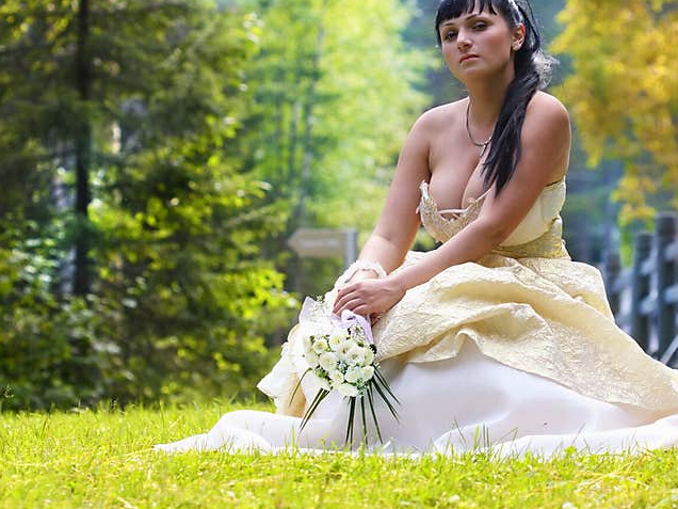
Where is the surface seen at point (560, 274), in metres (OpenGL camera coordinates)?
(0.84, -0.08, -8.91)

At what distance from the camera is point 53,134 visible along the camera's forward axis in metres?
20.0

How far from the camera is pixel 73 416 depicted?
11.3 meters

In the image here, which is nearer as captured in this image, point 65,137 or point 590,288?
point 590,288

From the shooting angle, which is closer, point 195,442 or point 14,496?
point 14,496

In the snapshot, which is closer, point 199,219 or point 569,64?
point 199,219

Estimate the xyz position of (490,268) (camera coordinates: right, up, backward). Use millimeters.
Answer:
(576, -53, -8848)

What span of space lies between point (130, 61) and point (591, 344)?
12.4m

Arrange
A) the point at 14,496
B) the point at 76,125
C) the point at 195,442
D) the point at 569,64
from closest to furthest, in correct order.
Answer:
the point at 14,496 → the point at 195,442 → the point at 76,125 → the point at 569,64

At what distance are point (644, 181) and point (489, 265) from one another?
25.6 m

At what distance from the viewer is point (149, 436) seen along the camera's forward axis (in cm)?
881

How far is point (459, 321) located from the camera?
8.13 metres

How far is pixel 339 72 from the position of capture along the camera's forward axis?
143 ft

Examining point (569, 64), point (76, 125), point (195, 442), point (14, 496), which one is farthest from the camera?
point (569, 64)

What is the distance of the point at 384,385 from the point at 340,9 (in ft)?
114

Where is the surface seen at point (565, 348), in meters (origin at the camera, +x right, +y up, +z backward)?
(0.81, -0.34, -8.39)

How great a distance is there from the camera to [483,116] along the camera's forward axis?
918 cm

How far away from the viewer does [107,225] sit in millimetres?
20397

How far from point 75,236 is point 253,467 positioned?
498 inches

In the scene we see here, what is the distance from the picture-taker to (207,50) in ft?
67.5

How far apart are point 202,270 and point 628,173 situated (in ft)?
49.1

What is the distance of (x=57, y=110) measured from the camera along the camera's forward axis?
63.7 ft

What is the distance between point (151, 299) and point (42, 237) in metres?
1.46
